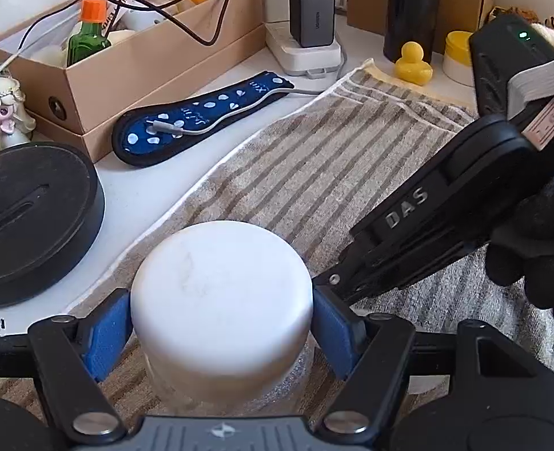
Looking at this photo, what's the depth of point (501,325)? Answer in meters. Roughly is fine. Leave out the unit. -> 0.24
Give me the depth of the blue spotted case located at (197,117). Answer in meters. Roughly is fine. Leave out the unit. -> 0.38
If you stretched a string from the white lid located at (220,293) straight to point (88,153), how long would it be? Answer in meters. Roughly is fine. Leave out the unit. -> 0.28
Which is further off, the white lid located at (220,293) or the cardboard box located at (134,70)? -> cardboard box
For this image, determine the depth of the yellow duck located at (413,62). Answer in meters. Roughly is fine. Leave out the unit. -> 0.44
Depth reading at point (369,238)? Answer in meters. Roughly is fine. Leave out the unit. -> 0.19
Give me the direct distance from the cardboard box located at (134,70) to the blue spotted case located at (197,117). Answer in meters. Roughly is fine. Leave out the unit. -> 0.07
